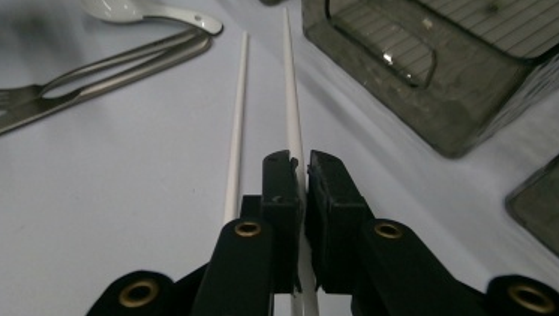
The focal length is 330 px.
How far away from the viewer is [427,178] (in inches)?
7.33

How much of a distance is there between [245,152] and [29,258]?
0.139 m

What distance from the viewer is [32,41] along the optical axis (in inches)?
11.06

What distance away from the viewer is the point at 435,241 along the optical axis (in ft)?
0.555

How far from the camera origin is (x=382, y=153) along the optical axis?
19.7 cm

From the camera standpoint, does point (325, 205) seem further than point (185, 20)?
No

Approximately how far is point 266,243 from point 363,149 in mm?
147

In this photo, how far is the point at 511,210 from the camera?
0.173 metres

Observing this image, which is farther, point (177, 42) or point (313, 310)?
point (177, 42)

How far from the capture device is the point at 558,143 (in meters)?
0.191

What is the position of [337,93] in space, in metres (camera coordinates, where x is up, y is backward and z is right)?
(0.044, -0.223, 0.040)

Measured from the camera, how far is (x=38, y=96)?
9.47 inches

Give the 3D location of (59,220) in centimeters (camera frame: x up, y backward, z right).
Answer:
(-3.8, -19.2, -13.4)

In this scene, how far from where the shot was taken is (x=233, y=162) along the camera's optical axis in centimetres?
20.3

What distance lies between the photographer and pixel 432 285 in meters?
0.055

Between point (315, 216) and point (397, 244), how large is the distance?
0.080 ft

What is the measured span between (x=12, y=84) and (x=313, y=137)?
9.75 inches

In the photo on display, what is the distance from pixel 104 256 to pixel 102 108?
0.371 ft

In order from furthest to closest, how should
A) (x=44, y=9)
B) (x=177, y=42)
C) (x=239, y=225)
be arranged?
(x=44, y=9) → (x=177, y=42) → (x=239, y=225)

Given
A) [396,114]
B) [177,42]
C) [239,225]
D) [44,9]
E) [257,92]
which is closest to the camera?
[239,225]

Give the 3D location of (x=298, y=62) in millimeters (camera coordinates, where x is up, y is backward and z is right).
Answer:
(71, -242, 14)

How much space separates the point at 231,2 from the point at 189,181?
17.9cm

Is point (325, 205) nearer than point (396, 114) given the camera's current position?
Yes
